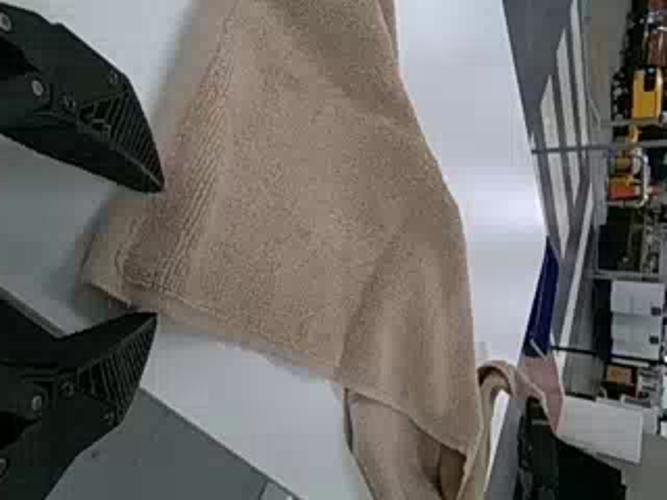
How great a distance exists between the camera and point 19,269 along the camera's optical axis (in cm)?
15.9

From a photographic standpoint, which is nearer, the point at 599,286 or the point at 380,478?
the point at 380,478

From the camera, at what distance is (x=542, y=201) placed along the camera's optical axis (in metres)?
4.581

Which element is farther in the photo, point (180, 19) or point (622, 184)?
point (622, 184)

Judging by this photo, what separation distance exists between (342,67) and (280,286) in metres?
0.142

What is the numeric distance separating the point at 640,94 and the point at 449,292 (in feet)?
31.169

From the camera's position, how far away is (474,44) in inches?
20.07

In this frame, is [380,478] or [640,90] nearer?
[380,478]

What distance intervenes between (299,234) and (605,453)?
6166 millimetres

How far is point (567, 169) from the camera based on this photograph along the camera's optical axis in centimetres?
559.5

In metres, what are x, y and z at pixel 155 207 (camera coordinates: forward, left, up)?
(0.200, 0.081, 0.019)

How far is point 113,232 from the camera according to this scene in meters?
0.185

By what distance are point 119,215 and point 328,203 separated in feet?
0.443

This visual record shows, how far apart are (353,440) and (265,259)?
0.173 meters

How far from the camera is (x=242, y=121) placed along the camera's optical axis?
0.236m

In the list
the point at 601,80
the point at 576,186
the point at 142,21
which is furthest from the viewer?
the point at 601,80

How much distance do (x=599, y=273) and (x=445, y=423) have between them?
350.87 inches

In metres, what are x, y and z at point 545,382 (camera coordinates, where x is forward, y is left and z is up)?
(5.325, -2.454, -1.543)

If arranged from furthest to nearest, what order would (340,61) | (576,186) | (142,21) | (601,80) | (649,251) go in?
(649,251), (601,80), (576,186), (340,61), (142,21)

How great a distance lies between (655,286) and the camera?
7565mm

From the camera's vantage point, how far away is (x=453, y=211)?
33.7cm

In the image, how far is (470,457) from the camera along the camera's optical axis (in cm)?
39.4

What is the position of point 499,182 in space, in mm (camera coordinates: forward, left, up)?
(609, -220, 90)
